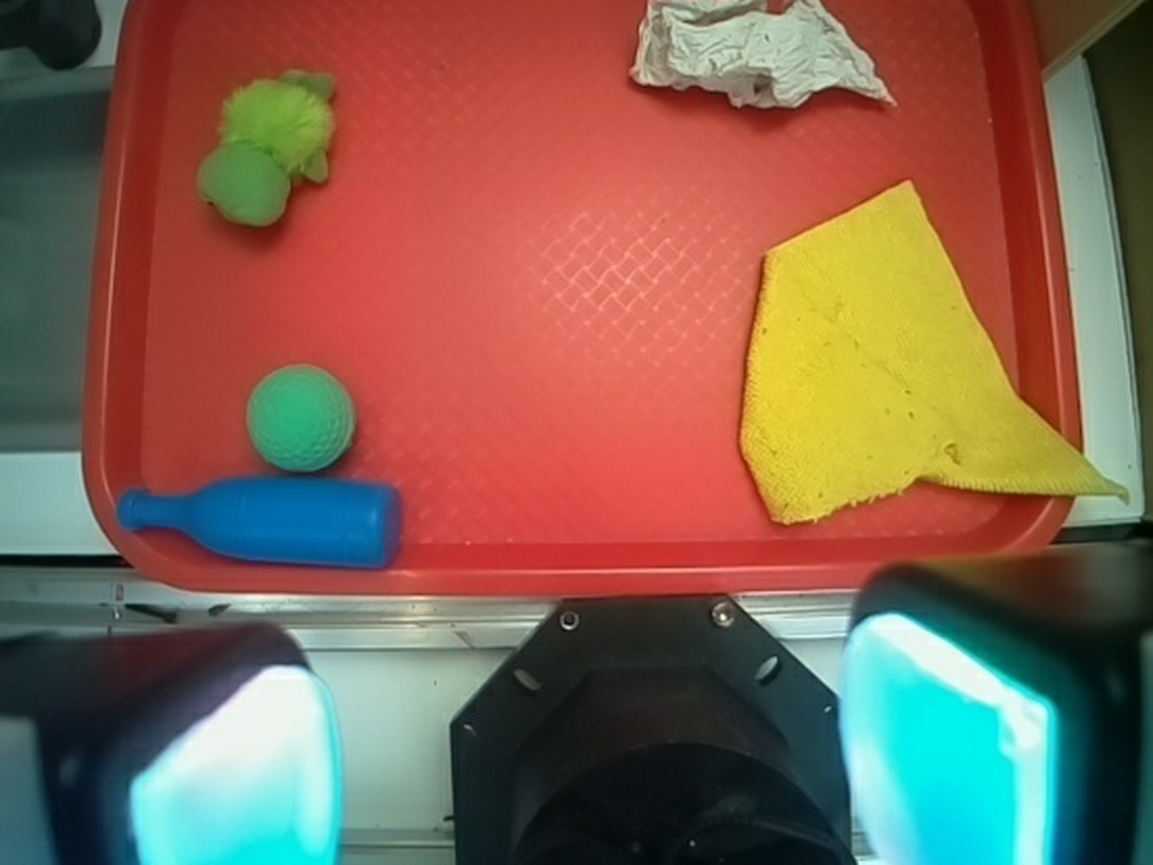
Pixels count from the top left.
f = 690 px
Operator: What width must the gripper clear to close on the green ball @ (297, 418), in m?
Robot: Maybe 0.039 m.
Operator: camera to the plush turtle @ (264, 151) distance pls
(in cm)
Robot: 26.6 cm, roughly.
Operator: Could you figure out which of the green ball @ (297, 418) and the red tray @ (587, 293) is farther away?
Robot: It's the red tray.
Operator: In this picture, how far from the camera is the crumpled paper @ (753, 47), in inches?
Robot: About 10.7 in from the camera.
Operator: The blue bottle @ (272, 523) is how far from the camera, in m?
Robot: 0.250 m or so.
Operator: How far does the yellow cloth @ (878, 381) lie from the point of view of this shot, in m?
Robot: Around 0.280 m.
